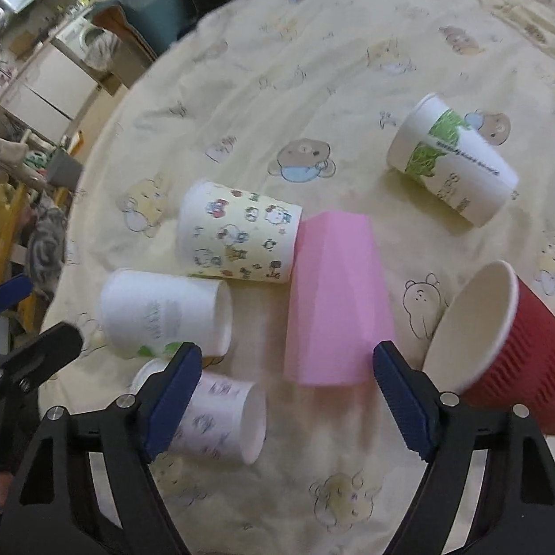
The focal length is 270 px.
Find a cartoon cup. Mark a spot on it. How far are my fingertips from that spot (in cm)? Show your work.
Where the fingertips would meet: at (289, 349), depth ≈ 12.9 cm
Cartoon cup: at (239, 233), depth ≈ 16.2 cm
Forward = object depth - fingertip depth = 16.2 - 12.9 = 3.3 cm
Right of the fingertips ≈ -3.0 cm
Down from the fingertips ≈ -6.2 cm
Distance = sqrt(forward^2 + right^2 + down^2) = sqrt(3.3^2 + (-3.0)^2 + (-6.2)^2) = 7.6 cm
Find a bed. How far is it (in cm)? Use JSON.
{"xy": [343, 69], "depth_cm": 23.4}
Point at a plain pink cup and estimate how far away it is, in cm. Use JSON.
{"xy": [336, 303], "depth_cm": 13.8}
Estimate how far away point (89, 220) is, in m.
0.243
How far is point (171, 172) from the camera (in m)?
0.255
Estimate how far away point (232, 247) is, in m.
0.166
